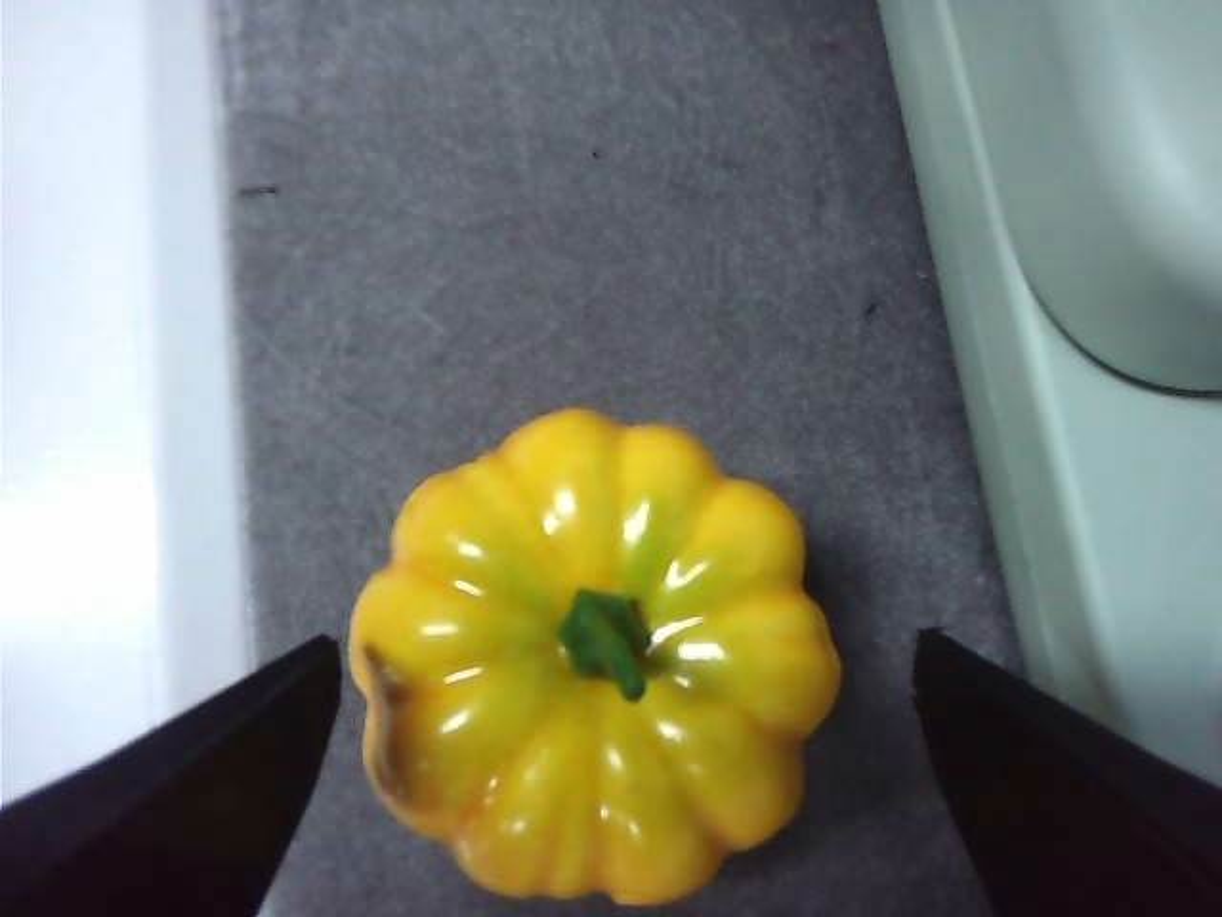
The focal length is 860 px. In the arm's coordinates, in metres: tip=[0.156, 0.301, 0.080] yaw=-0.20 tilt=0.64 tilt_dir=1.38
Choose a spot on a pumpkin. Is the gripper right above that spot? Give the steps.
Pumpkin: pixel (596, 755)
Going straight down, the gripper lands at: (633, 662)
Error right in the picture ≈ -0.005 m
Error up in the picture ≈ -0.012 m
Picture right, in the arm's axes = (cos(yaw), sin(yaw)) = (cos(-0.20), sin(-0.20)) = (0.980, -0.199)
Picture up, in the arm's axes = (-sin(yaw), cos(yaw)) = (0.199, 0.980)
Move = error right × picture right + error up × picture up = -0.005 × (0.980, -0.199) + (-0.012) × (0.199, 0.980) = (-0.007, -0.011) m
Target = tip + move = (0.156, 0.301) + (-0.007, -0.011) = (0.149, 0.290) m
Length of the move = √((-0.007)² + (-0.011)²) = 0.013 m
Lined up (within 0.02 m)? 0.013 < 0.02, so yes
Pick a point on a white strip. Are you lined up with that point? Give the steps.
White strip: pixel (96, 480)
Going straight down, the gripper lands at: (633, 662)
Error right in the picture ≈ -0.115 m
Error up in the picture ≈ 0.038 m
Picture right, in the arm's axes = (cos(yaw), sin(yaw)) = (cos(-0.20), sin(-0.20)) = (0.980, -0.199)
Picture up, in the arm's axes = (-sin(yaw), cos(yaw)) = (0.199, 0.980)
Move = error right × picture right + error up × picture up = -0.115 × (0.980, -0.199) + 0.038 × (0.199, 0.980) = (-0.105, 0.060) m
Target = tip + move = (0.156, 0.301) + (-0.105, 0.060) = (0.051, 0.361) m
Length of the move = √((-0.105)² + 0.060²) = 0.121 m
Lined up (within 0.02 m)? 0.121 ≥ 0.02, so no
